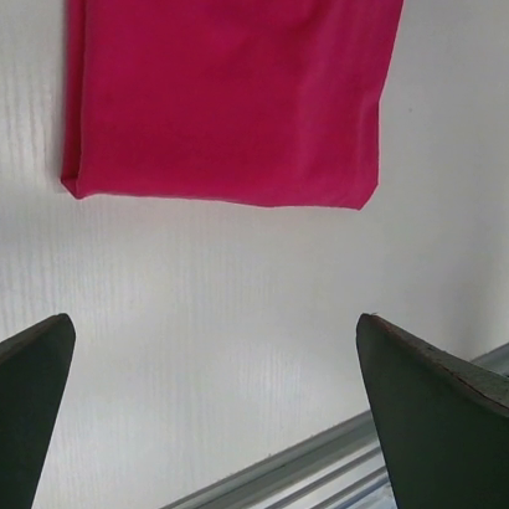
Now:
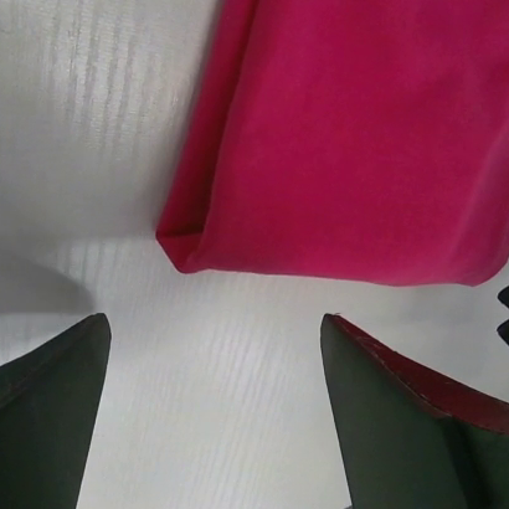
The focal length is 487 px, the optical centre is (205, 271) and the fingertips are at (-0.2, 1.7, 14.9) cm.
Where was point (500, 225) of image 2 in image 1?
[350, 152]
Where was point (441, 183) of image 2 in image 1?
[267, 119]
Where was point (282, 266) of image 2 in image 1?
[151, 187]
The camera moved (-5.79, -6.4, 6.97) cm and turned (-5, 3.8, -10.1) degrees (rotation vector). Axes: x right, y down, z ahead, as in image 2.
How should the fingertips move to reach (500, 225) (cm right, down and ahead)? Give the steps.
Same point in image 1: (350, 152)
Lens distortion: small
With the camera's turn undone = (350, 152) rotated by (5, -3.8, 10.1) degrees = (341, 134)
Shift in x = 341 − 500 = -159 px
Pixels from centre = 341 − 205 = 136 px
Depth = (focal length × move right − pixels from centre × move ahead) / shift = (487 × (-5.79) − 136 × 6.97) / (-159) = (-2819.73 − 947.92) / (-159) = -3767.65 / (-159) = 23.7 cm
Right of the camera ≈ 14.8 cm
Down from the camera ≈ -2.3 cm
From the fingertips = (right, down, depth) − fingertips = (14.8, -2.3, 23.7) − (-0.2, 1.7, 14.9) = (15.0, -4.0, 8.8) cm
Would closing now pinch that exact spot? no
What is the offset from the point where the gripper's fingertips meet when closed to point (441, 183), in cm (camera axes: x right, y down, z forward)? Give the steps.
Same point in image 1: (267, 119)
Lens distortion: small
With the camera's turn undone = (267, 119) rotated by (5, -3.8, 10.1) degrees = (266, 83)
Shift in x = 266 − 441 = -175 px
Pixels from centre = 266 − 205 = 61 px
Depth = (focal length × move right − pixels from centre × move ahead) / shift = (487 × (-5.79) − 61 × 6.97) / (-175) = (-2819.73 − 425.17) / (-175) = -3244.9 / (-175) = 18.5 cm
Right of the camera ≈ 9.2 cm
Down from the camera ≈ -3.4 cm
From the fingertips = (right, down, depth) − fingertips = (9.2, -3.4, 18.5) − (-0.2, 1.7, 14.9) = (9.4, -5.1, 3.6) cm
Would closing now pinch that exact spot? no
